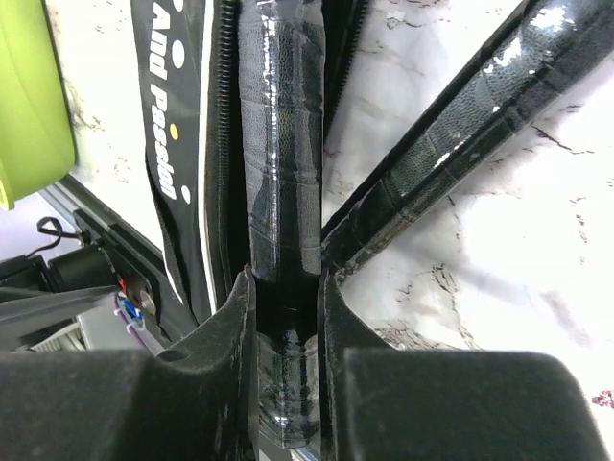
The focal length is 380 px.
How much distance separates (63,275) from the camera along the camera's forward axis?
40.0 centimetres

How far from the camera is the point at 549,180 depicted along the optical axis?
120 mm

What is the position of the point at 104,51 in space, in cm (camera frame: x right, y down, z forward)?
(-16.0, -14.1, 29.0)

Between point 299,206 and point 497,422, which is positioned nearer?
point 497,422

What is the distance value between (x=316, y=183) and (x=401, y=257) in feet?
0.236

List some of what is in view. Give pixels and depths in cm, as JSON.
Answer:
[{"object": "black racket handle", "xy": [280, 173], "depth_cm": 11.1}]

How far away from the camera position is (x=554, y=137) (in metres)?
0.115

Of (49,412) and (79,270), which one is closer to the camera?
(49,412)

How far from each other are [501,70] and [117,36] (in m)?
0.272

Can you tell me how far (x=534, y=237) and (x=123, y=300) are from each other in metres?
0.496

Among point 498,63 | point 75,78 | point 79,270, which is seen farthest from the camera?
point 79,270

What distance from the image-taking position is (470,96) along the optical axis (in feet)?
0.349

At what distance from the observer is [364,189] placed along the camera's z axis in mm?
144

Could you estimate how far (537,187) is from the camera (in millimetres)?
123

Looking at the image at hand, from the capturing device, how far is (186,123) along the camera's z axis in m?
0.186

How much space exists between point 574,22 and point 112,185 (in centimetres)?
39.6

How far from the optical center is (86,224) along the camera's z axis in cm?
46.0

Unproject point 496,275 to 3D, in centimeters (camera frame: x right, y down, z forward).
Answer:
(7.2, 1.6, 14.4)
